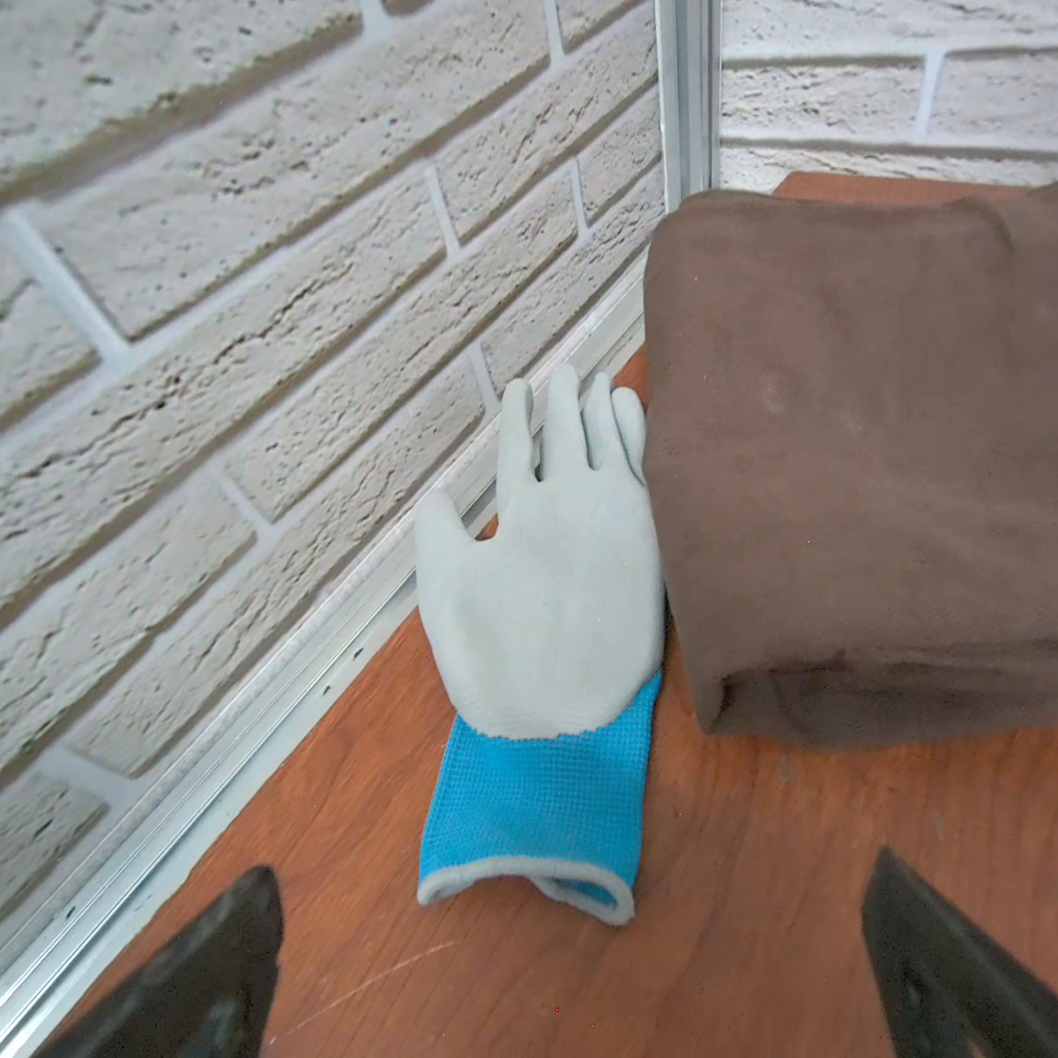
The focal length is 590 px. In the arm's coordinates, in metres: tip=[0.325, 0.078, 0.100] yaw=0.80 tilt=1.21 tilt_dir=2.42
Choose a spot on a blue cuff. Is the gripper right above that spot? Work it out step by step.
Blue cuff: at (537, 805)
Going straight down, the gripper lands at: (627, 972)
Offset right in the picture ≈ -0.025 m
Offset up in the picture ≈ 0.040 m
Picture right, in the arm's axes = (cos(yaw), sin(yaw)) = (cos(0.80), sin(0.80)) = (0.697, 0.717)
Picture up, in the arm's axes = (-sin(yaw), cos(yaw)) = (-0.717, 0.697)
Move = offset right × picture right + offset up × picture up = -0.025 × (0.697, 0.717) + 0.040 × (-0.717, 0.697) = (-0.046, 0.010) m
New position = tip + move = (0.325, 0.078) + (-0.046, 0.010) = (0.279, 0.088) m
Length of the move = √((-0.046)² + 0.010²) = 0.047 m
Lined up (within 0.02 m)? 0.047 ≥ 0.02, so no
